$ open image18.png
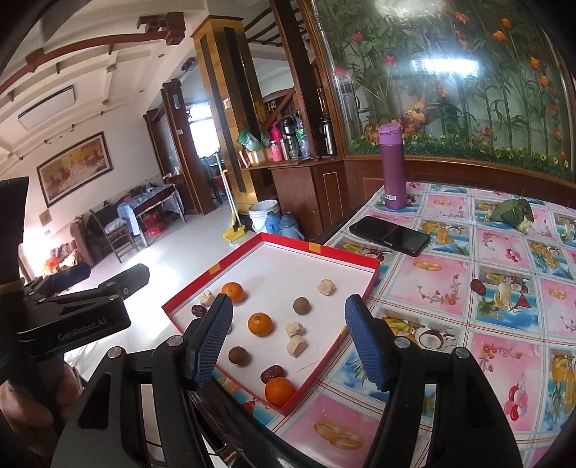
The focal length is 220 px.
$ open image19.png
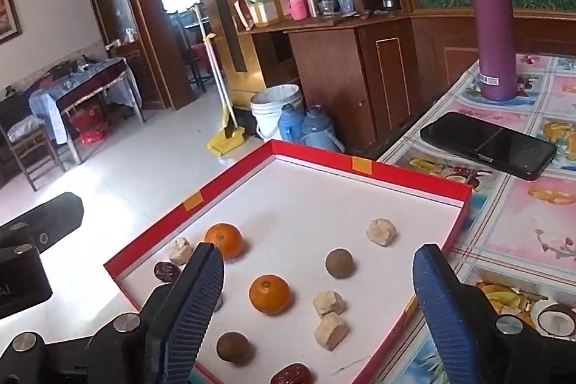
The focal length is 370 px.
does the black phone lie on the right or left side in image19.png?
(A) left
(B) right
(B)
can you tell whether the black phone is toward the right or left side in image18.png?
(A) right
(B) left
(A)
